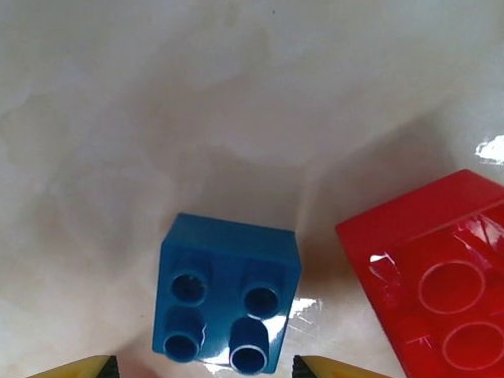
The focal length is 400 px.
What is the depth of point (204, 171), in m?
0.100
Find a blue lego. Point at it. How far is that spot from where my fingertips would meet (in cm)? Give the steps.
Where the fingertips would meet: at (206, 374), depth ≈ 9.3 cm
Blue lego: at (229, 274), depth ≈ 8.8 cm
Forward = object depth - fingertip depth = 8.8 - 9.3 = -0.5 cm
Right of the fingertips ≈ 0.5 cm
Down from the fingertips ≈ -2.5 cm
Total distance = √(forward² + right² + down²) = √((-0.5)² + 0.5² + (-2.5)²) = 2.6 cm
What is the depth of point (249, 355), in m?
0.094
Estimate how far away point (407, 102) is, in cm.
8.8
